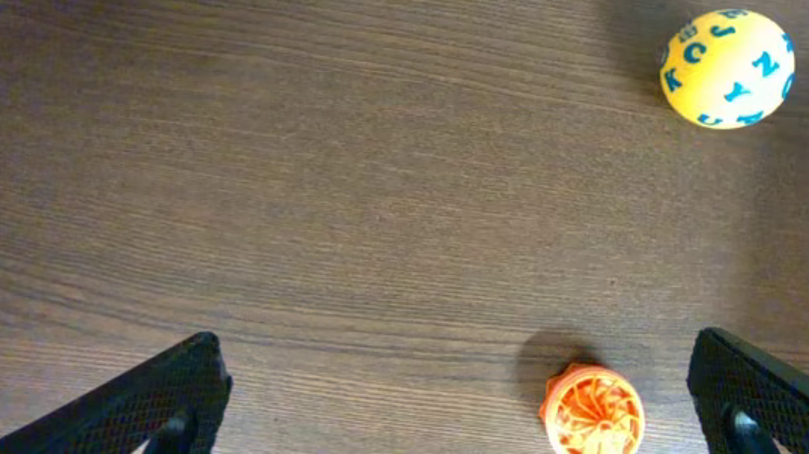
> Taking min over x of the image's centre point and the orange toy at [593, 417], which would be picked, the object or the centre?
the centre
> Which sideways nudge to the orange toy at [593, 417] is the risky one with the yellow ball at [727, 69] nearby, right or left from the camera's view?
right
> Calling sorted(objects, key=lambda o: o.y) on pixel coordinates with y pointing down, which is first, the orange toy at [593, 417] or the yellow ball at [727, 69]?
the yellow ball
> Could the gripper sweep through the whole left half of the photo and hit the yellow ball at [727, 69]?
no
